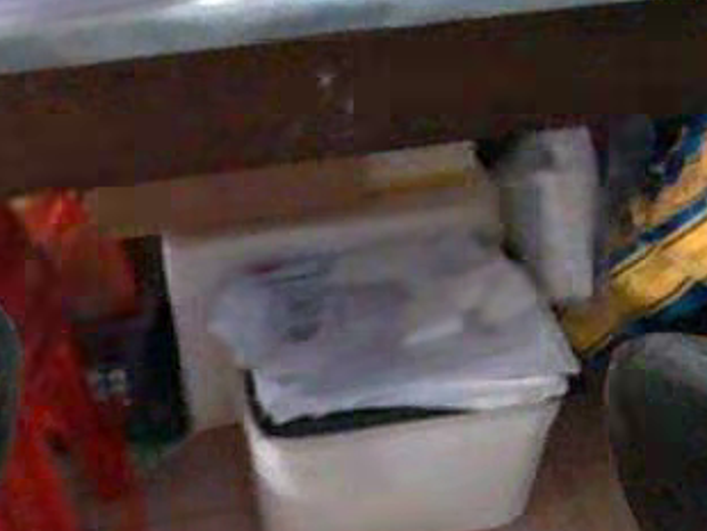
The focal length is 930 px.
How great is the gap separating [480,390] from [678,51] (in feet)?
1.545

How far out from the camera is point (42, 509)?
2.394 ft

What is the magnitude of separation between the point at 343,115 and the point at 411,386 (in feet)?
1.509

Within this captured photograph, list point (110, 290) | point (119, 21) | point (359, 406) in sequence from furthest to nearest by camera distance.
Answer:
point (110, 290), point (359, 406), point (119, 21)

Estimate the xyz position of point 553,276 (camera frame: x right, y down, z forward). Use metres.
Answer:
(0.206, 0.014, 1.003)

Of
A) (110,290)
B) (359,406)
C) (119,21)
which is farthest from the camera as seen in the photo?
(110,290)

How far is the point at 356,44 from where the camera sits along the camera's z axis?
0.451 meters

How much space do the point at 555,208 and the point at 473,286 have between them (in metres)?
0.117

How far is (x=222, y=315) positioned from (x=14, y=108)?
549 mm

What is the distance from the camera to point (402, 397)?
35.12 inches

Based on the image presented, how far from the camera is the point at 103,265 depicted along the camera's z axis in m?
1.032

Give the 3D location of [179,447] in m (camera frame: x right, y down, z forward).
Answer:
(-0.221, 0.232, 1.159)

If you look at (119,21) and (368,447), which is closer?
(119,21)

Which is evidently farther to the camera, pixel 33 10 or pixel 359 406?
pixel 359 406

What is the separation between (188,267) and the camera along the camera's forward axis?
1.004 metres

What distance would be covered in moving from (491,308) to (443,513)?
0.253 m

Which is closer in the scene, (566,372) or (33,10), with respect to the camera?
(33,10)

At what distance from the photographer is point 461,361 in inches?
35.77

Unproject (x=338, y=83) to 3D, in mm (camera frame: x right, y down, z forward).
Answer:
(-8, -89, 463)

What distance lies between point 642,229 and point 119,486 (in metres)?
0.631

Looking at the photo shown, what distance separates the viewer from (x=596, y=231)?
998 millimetres

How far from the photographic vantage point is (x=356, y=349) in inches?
36.22

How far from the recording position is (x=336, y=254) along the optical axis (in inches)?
40.39
